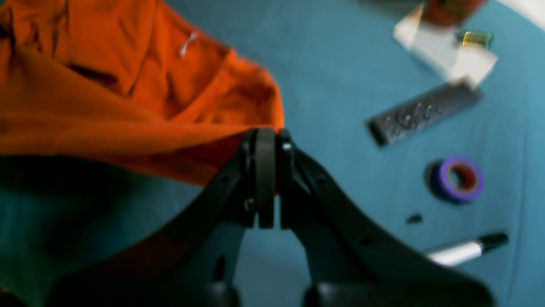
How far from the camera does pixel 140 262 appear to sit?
0.163 ft

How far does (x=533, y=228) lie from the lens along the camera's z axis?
0.929ft

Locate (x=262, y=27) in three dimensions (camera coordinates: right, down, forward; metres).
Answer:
(-0.016, -0.181, 0.333)

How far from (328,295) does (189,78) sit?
279mm

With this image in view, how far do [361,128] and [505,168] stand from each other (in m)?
0.197

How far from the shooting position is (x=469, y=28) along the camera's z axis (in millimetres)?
362

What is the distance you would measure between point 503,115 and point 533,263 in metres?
0.192

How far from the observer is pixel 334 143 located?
11.57 inches

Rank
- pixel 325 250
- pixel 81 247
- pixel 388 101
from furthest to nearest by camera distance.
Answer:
pixel 388 101
pixel 81 247
pixel 325 250

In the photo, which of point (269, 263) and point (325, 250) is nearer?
point (325, 250)

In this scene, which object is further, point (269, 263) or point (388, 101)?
point (388, 101)

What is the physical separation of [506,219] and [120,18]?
1.740 feet

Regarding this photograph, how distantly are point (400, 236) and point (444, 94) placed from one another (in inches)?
7.81

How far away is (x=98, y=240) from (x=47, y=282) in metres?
0.061

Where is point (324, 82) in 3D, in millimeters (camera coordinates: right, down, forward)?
(70, -97, 316)

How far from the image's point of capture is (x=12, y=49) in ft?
0.831

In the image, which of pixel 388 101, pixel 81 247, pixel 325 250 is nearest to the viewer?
pixel 325 250

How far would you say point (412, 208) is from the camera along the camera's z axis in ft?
0.918

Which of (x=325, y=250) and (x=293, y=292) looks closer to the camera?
(x=325, y=250)

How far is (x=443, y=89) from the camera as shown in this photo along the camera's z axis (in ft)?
1.029

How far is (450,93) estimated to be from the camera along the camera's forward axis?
313mm

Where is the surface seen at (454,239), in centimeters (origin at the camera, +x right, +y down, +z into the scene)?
(21.3, 10.1, 27.3)

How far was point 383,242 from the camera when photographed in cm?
5.6
